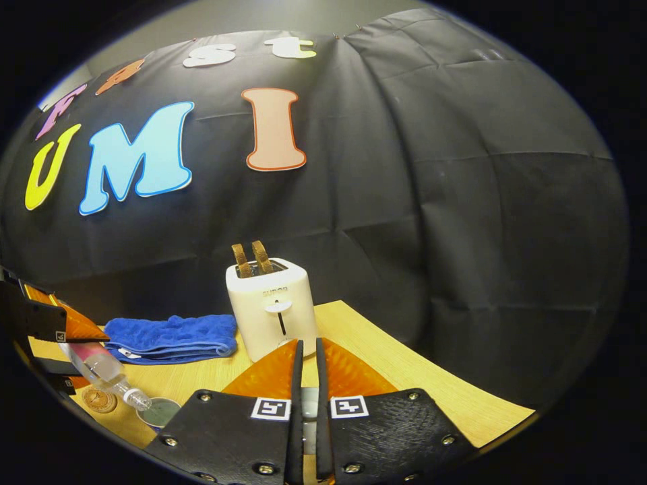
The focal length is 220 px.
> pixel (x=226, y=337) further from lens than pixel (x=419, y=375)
yes
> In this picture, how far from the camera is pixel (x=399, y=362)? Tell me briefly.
Close to 247 millimeters.
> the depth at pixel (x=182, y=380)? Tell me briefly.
210 millimeters.
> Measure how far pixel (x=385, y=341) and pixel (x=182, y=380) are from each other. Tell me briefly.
~335 millimeters
